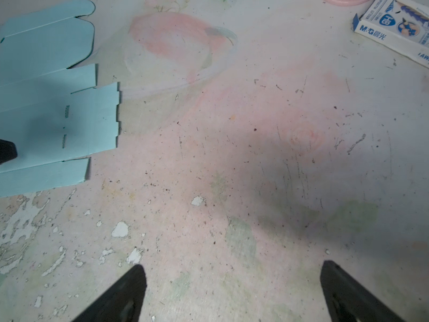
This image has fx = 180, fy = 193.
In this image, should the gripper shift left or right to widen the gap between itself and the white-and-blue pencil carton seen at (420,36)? left
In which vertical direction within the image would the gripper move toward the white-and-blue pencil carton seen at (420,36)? up
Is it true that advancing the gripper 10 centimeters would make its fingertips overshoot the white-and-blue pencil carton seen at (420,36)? no
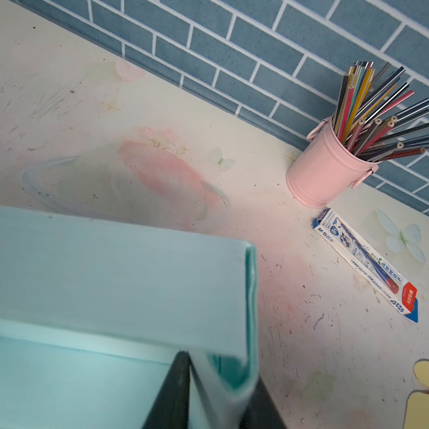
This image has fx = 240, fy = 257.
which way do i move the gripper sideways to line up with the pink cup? right
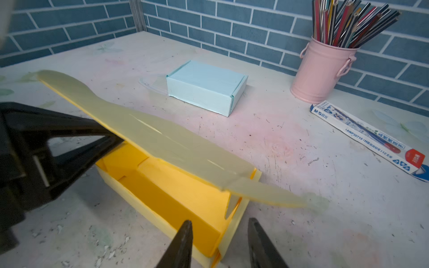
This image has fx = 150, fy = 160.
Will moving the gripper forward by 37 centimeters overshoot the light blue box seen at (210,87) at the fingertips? yes
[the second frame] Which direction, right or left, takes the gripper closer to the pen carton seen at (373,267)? right
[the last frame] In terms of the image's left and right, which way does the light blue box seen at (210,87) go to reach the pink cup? right
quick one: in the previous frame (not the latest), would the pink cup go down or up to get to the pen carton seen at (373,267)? down
